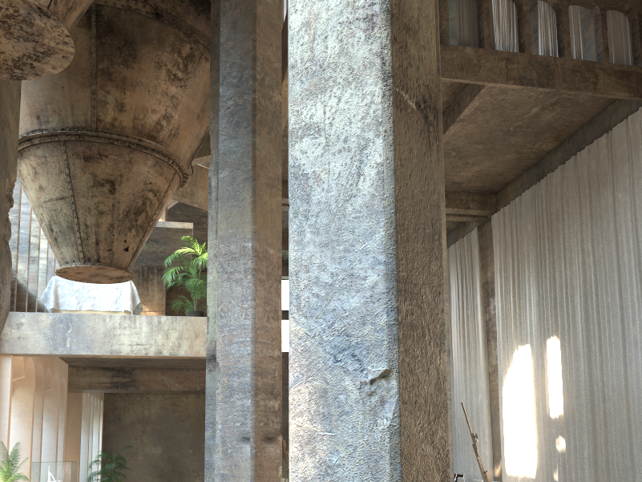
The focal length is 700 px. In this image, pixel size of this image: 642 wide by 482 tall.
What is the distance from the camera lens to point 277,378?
4.59 m

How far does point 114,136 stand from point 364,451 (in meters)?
6.34

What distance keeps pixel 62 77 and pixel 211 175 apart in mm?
1822

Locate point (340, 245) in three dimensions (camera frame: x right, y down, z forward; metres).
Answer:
(0.05, 0.01, 1.82)

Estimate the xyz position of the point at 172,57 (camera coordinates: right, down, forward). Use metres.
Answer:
(-1.52, -1.85, 7.60)

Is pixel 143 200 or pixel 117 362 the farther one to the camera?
pixel 117 362

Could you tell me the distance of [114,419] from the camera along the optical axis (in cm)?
2663

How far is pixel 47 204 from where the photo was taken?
7.54 m

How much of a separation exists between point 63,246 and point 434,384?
6507mm

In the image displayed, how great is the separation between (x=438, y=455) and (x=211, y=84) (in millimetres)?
5892

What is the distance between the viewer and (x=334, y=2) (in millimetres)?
2016

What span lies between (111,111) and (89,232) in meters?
1.25

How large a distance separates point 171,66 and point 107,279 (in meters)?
2.42

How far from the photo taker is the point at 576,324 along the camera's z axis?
16768 millimetres

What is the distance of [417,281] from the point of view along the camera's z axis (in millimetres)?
1824

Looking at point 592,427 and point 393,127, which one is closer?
point 393,127

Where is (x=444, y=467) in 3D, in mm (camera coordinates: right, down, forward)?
(327, 596, 1796)

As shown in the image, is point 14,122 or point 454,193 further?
point 454,193

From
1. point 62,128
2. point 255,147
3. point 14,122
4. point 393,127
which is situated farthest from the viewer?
point 62,128

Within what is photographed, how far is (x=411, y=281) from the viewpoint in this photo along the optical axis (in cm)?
180

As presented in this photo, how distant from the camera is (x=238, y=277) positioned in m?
4.63

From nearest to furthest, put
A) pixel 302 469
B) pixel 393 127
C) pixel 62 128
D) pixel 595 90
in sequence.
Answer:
1. pixel 302 469
2. pixel 393 127
3. pixel 62 128
4. pixel 595 90

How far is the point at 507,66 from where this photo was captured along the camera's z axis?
48.0 feet
